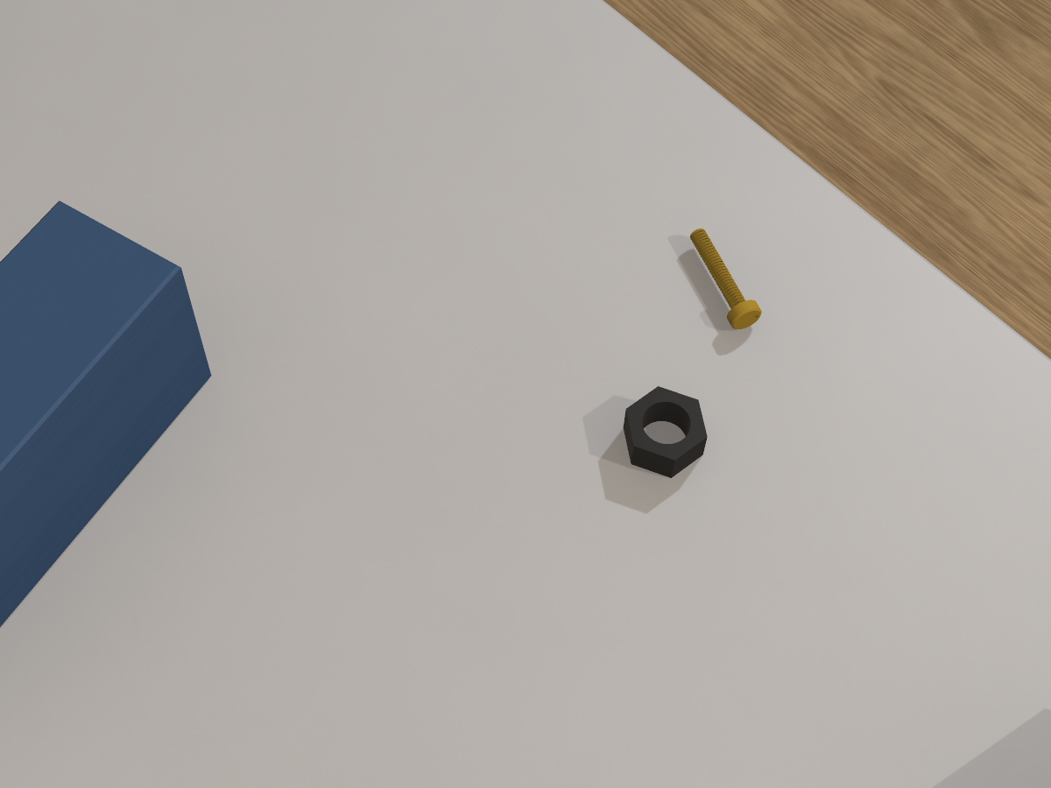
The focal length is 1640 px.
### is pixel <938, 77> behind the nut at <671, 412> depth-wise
yes

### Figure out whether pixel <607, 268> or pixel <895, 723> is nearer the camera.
pixel <895, 723>

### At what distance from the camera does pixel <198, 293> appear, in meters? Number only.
0.377

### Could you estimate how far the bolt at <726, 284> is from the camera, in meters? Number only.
0.374

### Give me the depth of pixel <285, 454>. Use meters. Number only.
0.356

